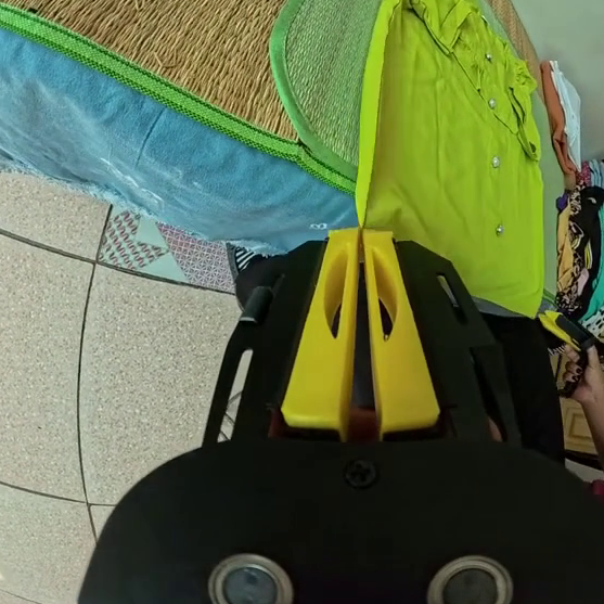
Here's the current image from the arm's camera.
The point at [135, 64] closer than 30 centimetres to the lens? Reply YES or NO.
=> YES.
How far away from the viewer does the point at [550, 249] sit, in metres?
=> 0.711 metres.
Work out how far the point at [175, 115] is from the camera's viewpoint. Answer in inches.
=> 7.8 inches.
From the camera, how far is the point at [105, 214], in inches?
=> 26.5 inches.
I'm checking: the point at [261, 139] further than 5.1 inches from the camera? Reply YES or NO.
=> YES.
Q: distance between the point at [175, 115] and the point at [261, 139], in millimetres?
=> 73 millimetres.
